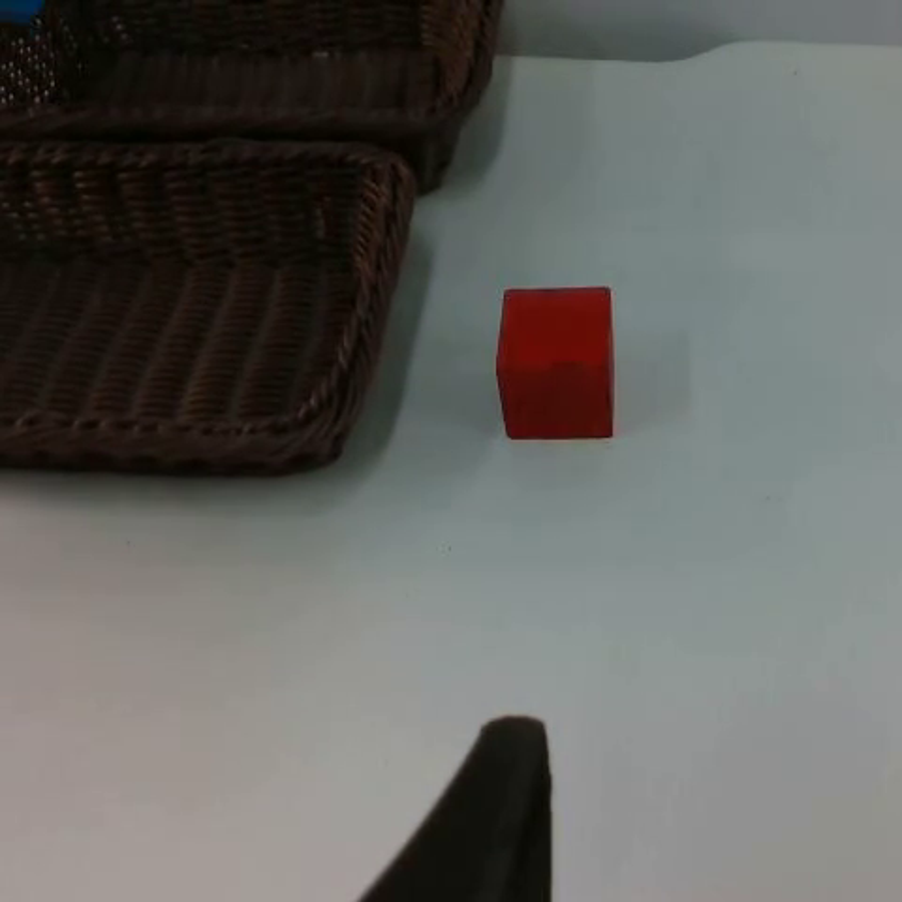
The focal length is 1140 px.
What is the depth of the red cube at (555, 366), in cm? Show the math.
Real span ≈ 6.6 cm
Endpoints: (553, 291), (557, 439)
Apparent span = √((557 − 553)² + (439 − 291)²) = 148 px
Distance = focal length × real span ÷ apparent span = 1140 × 6.6 ÷ 148 = 50.8 cm
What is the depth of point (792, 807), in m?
0.404
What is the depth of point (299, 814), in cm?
40.9
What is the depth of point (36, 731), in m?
0.435
